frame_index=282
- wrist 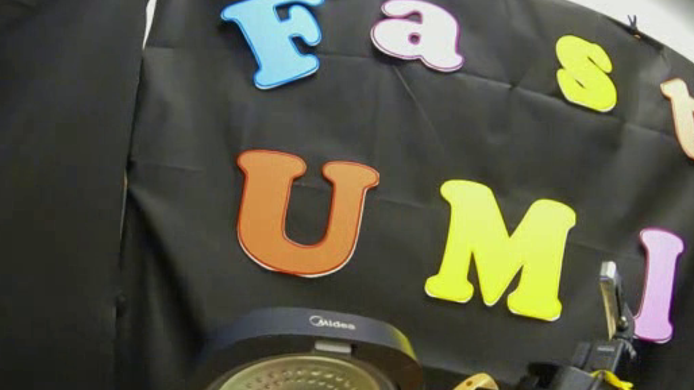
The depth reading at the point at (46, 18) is 0.701 m.
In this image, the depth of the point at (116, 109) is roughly 0.925 m.
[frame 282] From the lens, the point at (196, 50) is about 1.052 m away.
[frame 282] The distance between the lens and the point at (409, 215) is 0.966 m.
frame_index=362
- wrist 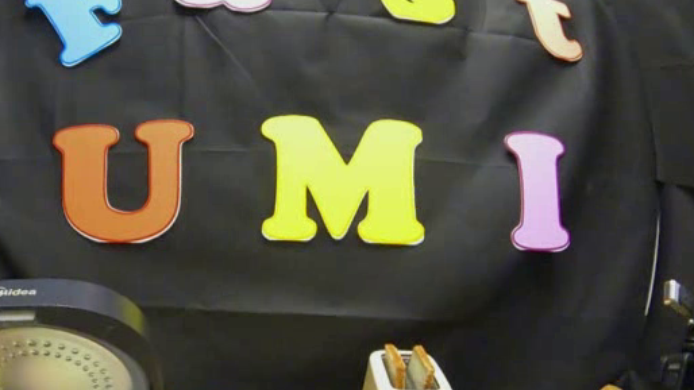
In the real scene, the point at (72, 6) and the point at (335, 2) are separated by 0.631 m, point to point.
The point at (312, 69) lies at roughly 0.908 m from the camera.
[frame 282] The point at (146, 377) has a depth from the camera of 0.914 m.
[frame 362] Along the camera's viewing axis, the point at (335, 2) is 0.914 m out.
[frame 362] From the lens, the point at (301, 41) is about 0.908 m away.
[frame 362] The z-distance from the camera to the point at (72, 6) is 0.835 m.
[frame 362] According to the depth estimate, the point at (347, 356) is 0.867 m from the camera.
